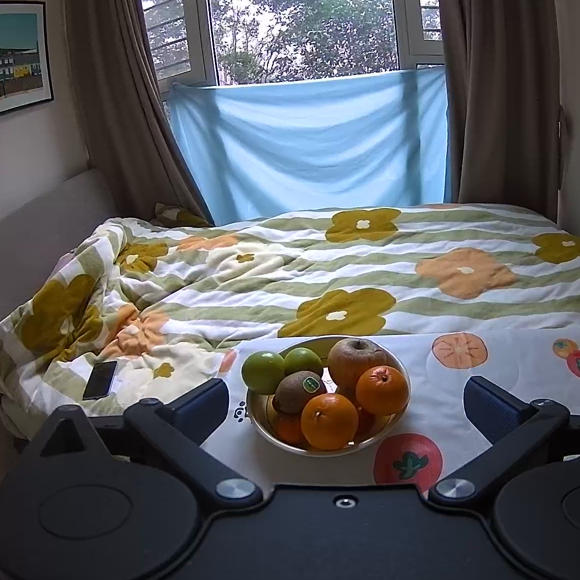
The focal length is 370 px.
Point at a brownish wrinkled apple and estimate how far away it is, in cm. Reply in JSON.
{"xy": [358, 361], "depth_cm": 43.1}
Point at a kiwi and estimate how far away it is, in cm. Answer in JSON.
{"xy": [301, 391], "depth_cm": 40.5}
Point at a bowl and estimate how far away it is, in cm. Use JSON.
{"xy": [272, 433], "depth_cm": 40.1}
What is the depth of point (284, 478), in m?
0.371
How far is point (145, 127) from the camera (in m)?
1.415
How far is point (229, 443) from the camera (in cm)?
41.4
